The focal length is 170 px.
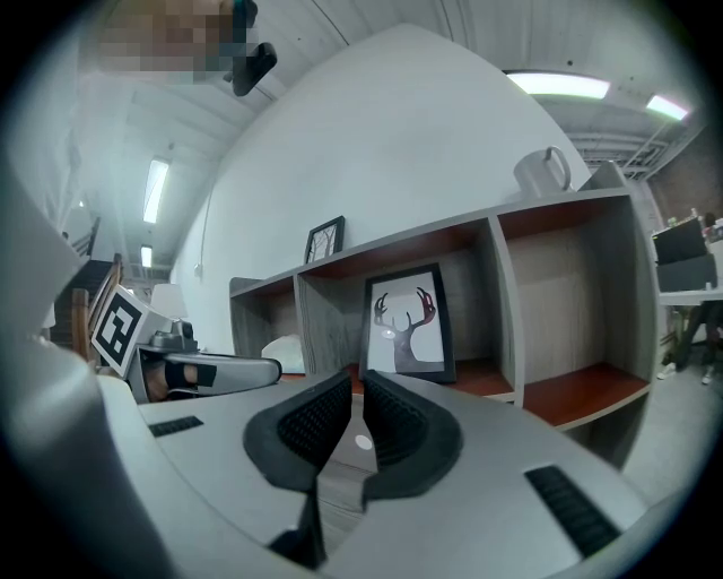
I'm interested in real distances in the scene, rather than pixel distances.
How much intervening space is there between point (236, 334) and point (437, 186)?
648mm

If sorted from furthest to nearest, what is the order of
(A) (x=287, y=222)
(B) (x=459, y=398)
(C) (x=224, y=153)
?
(C) (x=224, y=153) → (A) (x=287, y=222) → (B) (x=459, y=398)

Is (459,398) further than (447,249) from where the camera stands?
No

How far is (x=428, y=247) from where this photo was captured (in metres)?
0.253

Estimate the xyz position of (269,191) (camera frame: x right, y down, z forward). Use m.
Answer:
(-0.390, -0.401, 0.615)

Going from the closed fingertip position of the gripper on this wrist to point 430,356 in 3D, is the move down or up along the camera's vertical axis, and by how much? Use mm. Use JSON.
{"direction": "down", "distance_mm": 52}

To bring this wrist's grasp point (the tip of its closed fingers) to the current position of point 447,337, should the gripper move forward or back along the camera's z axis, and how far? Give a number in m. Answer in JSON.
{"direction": "forward", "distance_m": 0.129}

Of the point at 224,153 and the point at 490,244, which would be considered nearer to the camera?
the point at 490,244

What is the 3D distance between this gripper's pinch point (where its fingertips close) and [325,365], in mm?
239

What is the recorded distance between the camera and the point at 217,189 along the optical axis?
109.6 cm

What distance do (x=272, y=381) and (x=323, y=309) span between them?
0.696 ft

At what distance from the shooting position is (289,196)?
0.538m

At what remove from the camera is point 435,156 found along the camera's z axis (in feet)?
1.035

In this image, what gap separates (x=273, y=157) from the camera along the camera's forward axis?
2.110 ft

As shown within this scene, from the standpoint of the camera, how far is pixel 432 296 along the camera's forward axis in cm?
27.8

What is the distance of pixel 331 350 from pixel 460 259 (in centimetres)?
31.0

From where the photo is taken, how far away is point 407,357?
25.2cm

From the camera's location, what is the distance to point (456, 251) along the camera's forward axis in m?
0.294

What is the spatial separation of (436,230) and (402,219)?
173 mm

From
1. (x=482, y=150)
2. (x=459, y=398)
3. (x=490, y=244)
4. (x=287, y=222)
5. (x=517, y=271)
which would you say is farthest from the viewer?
(x=287, y=222)

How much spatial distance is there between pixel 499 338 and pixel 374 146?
0.524 meters

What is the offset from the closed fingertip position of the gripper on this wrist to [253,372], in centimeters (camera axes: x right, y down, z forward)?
(-8.8, 2.2, 1.9)

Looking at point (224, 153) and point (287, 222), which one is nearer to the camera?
point (287, 222)

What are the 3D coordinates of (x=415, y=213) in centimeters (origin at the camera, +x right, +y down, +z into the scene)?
(11.2, -15.5, 33.5)

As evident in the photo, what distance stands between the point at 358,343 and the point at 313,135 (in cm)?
75.3

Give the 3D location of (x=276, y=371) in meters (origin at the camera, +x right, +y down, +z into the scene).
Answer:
(-0.079, 0.078, 0.138)

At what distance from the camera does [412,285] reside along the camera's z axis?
0.306m
